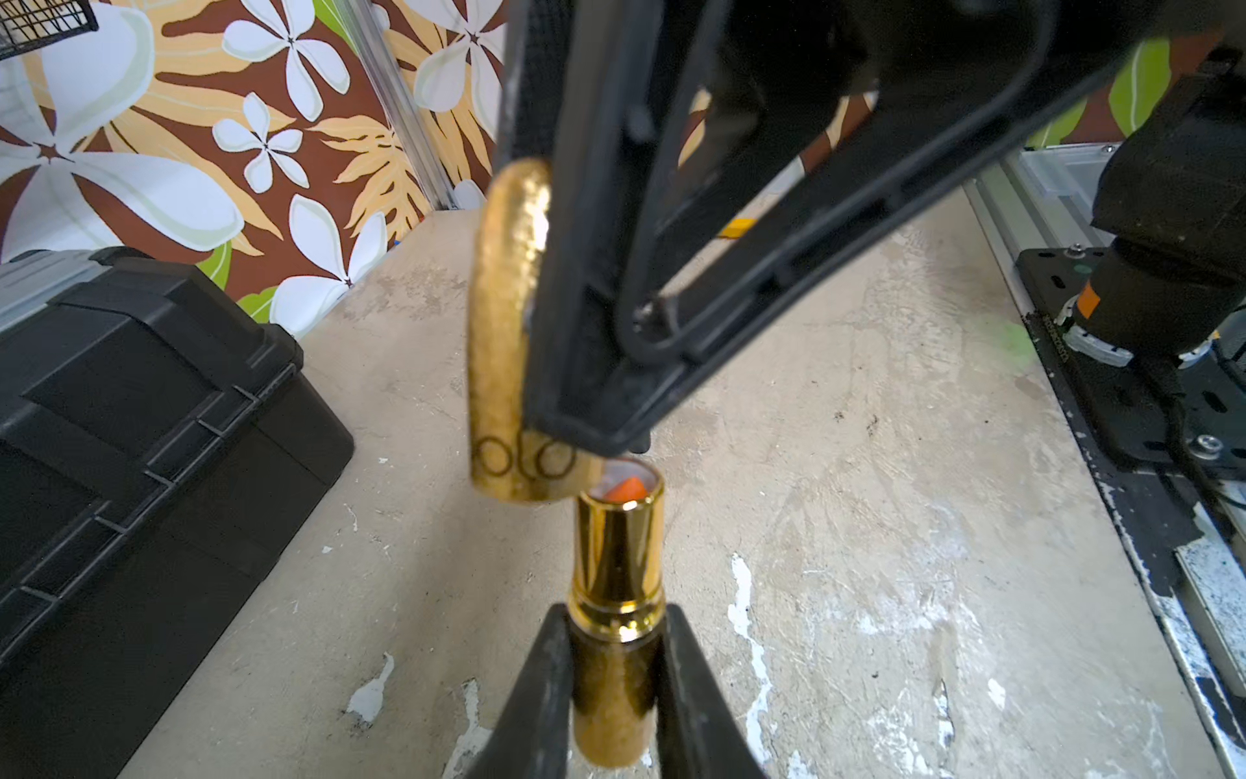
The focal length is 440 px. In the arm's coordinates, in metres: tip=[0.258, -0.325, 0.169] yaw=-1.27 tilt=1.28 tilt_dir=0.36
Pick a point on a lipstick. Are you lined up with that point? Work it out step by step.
Lipstick: pixel (618, 560)
Going straight down, the gripper lands at: (619, 629)
Error right in the image ≈ 0.006 m
Error up in the image ≈ 0.000 m
Image right, in the arm's axes = (cos(yaw), sin(yaw)) = (cos(-1.27), sin(-1.27)) = (0.296, -0.955)
Image up, in the arm's axes = (-sin(yaw), cos(yaw)) = (0.955, 0.296)
Move = error right × image right + error up × image up = 0.006 × (0.296, -0.955) + 0.000 × (0.955, 0.296) = (0.002, -0.006) m
Target = tip + move = (0.258, -0.325) + (0.002, -0.006) = (0.260, -0.331) m
Length of the move = √(0.002² + (-0.006)²) = 0.006 m
Lined up (within 0.02 m)? 0.006 < 0.02, so yes
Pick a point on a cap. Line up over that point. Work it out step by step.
Cap: pixel (503, 324)
Going straight down, the gripper lands at: (619, 629)
Error right in the image ≈ 0.000 m
Error up in the image ≈ 0.008 m
Image right, in the arm's axes = (cos(yaw), sin(yaw)) = (cos(-1.27), sin(-1.27)) = (0.296, -0.955)
Image up, in the arm's axes = (-sin(yaw), cos(yaw)) = (0.955, 0.296)
Move = error right × image right + error up × image up = 0.000 × (0.296, -0.955) + 0.008 × (0.955, 0.296) = (0.008, 0.002) m
Target = tip + move = (0.258, -0.325) + (0.008, 0.002) = (0.266, -0.323) m
Length of the move = √(0.008² + 0.002²) = 0.008 m
Lined up already (within 0.02 m)? 0.008 < 0.02, so yes
